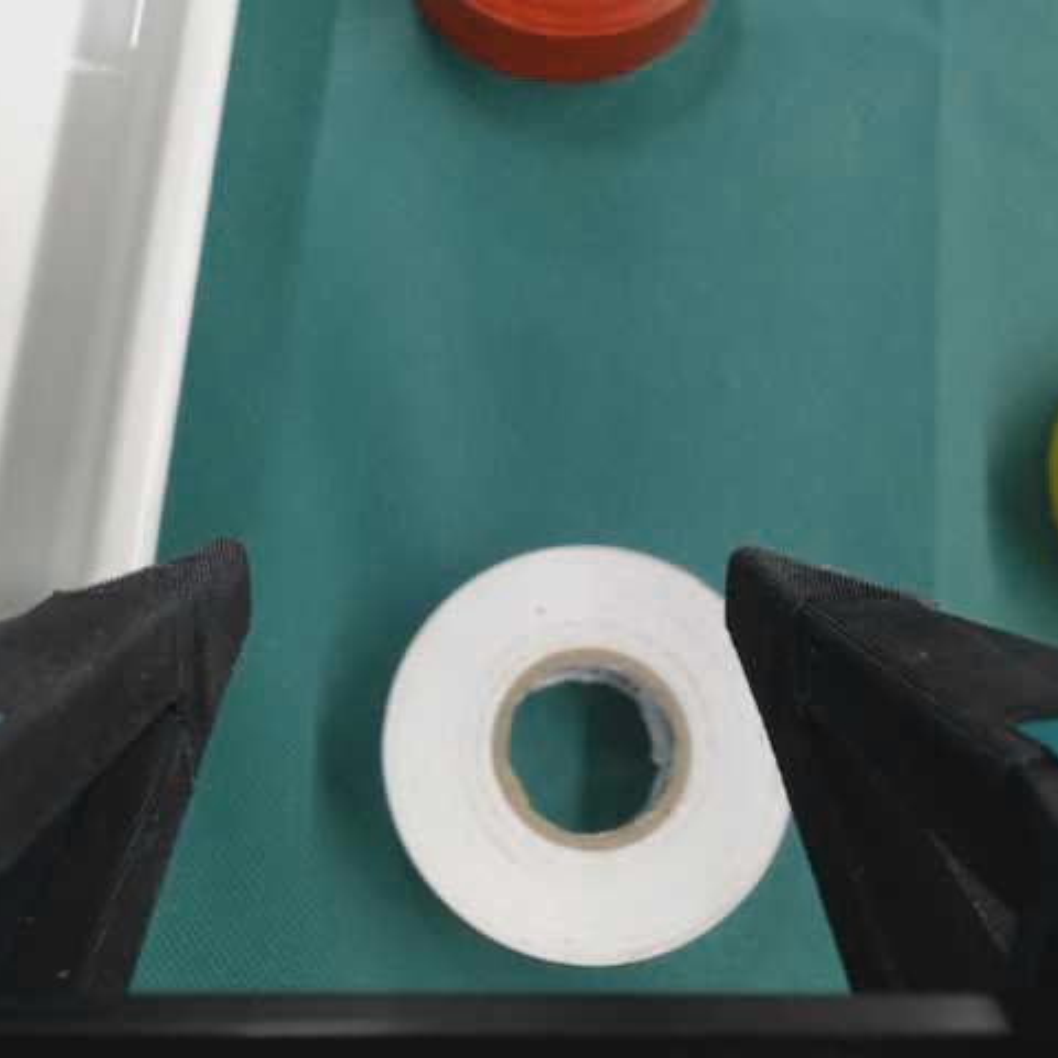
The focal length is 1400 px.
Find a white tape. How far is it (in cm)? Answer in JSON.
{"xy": [611, 616], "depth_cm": 26.4}
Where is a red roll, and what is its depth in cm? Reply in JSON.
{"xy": [527, 38], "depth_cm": 30.0}
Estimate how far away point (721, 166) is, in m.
0.311
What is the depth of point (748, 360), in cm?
30.0
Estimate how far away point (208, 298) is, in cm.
29.6
